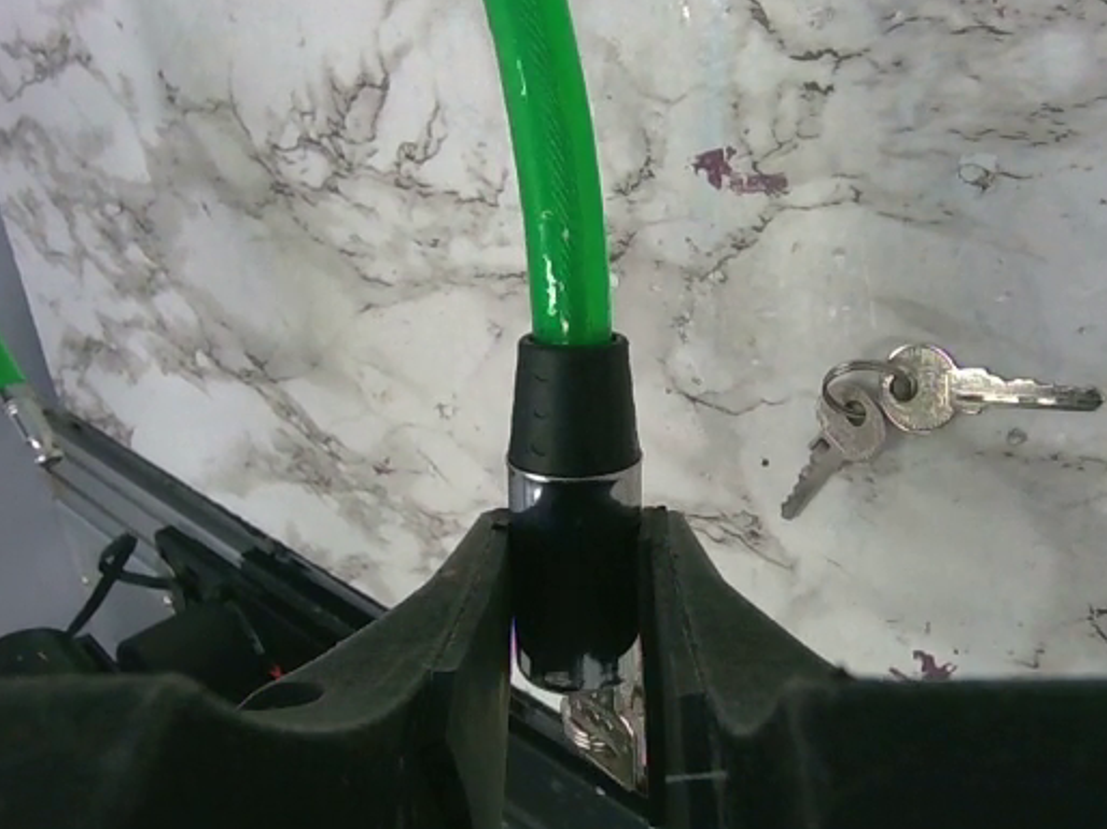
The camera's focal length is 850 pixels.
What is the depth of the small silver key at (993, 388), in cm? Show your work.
Actual span ≈ 4.5 cm
Endpoints: (879, 388), (1097, 388)
Span in pixels = 1097 - 879 = 218 px
Distance = focal length · actual span / span in pixels = 850 · 4.5 / 218 = 17.5 cm
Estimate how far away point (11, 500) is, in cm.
62.2
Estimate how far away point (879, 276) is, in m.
0.186
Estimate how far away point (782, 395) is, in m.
0.212
